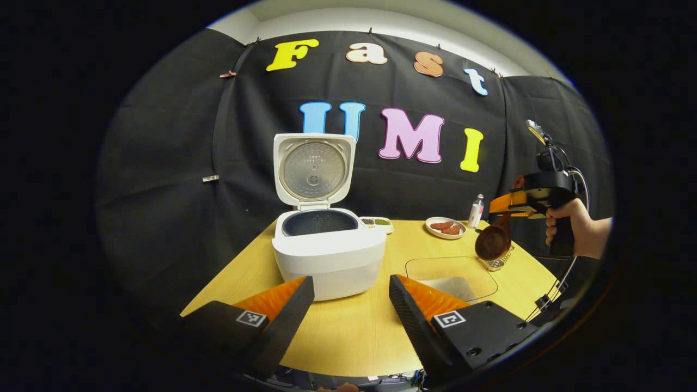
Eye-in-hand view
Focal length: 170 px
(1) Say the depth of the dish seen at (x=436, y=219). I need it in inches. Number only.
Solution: 32
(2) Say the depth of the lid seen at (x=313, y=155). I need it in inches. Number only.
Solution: 19
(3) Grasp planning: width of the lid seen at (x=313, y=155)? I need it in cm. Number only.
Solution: 24
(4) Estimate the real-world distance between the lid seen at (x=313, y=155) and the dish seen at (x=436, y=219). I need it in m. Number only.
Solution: 0.69
